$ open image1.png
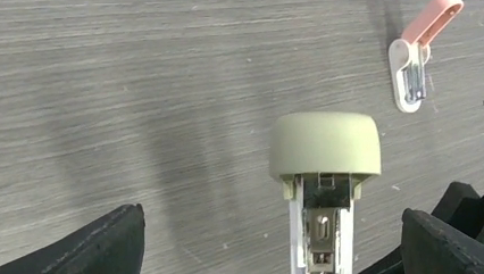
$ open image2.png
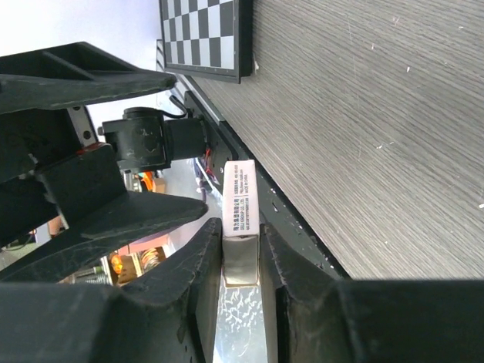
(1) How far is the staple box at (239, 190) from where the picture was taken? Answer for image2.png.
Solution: ~5.9 in.
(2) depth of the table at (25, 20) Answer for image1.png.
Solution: ~11.6 in.
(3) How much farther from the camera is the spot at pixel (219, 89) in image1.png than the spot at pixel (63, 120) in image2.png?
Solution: 5.6 in.
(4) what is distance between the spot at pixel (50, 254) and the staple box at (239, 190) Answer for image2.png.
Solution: ~4.7 in.
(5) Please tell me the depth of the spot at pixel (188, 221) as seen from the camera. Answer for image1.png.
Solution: ~13.2 in.
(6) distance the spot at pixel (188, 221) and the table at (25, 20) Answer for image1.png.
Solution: ~6.2 in.
